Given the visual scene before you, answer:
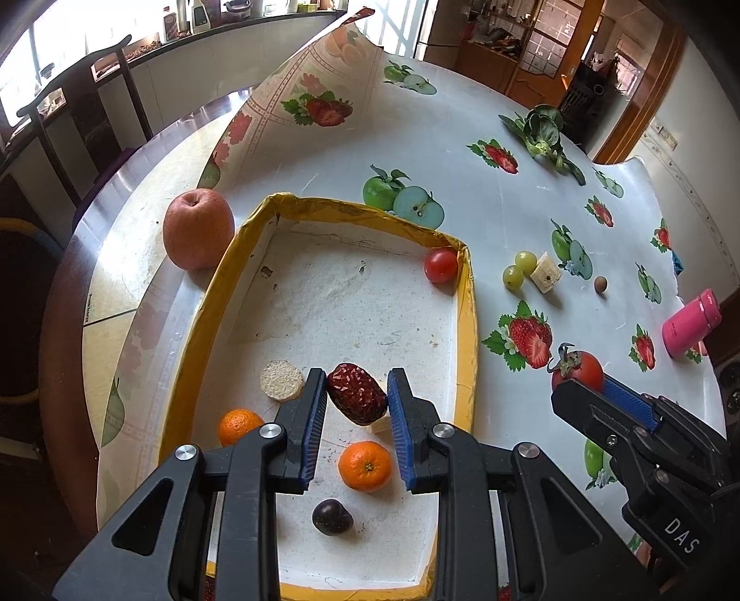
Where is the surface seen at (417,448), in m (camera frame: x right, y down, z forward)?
(0.018, 0.042, 0.074)

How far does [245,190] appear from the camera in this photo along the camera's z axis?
277 mm

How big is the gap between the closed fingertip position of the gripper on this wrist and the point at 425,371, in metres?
0.107

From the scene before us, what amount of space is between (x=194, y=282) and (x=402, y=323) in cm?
19.3

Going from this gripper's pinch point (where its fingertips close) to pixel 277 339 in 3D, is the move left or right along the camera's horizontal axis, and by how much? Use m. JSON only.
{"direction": "left", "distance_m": 0.062}

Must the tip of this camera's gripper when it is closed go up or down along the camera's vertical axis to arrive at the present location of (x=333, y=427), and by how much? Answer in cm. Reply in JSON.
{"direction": "down", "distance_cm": 5.5}

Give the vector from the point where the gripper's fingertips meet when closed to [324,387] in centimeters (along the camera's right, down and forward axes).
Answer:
(-1.3, 0.1, -1.3)

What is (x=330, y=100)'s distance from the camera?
12.43 inches

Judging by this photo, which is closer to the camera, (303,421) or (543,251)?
(303,421)

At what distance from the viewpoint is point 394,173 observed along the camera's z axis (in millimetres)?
300

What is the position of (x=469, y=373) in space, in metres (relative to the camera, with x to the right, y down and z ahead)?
(0.081, 0.050, 0.188)

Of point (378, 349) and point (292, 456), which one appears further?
point (378, 349)

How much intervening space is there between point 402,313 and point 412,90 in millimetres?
361

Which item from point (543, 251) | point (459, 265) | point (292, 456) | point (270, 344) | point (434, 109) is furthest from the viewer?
point (434, 109)

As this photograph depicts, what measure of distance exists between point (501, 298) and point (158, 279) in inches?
13.20

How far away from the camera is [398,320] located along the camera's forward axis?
0.782ft

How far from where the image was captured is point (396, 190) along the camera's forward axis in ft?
0.969

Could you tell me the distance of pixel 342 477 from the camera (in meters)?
0.159

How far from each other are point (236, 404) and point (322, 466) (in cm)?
7.8

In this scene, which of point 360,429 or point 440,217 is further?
point 440,217

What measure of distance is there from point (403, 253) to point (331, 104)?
0.785 feet

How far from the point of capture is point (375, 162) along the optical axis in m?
0.302

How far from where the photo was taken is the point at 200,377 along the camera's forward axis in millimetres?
173

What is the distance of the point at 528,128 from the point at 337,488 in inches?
22.82

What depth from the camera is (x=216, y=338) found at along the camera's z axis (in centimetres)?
19.2

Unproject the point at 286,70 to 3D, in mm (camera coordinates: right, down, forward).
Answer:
(-86, -290, 259)

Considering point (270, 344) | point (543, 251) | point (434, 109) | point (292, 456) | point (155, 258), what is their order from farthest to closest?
point (434, 109) > point (543, 251) > point (155, 258) > point (270, 344) > point (292, 456)
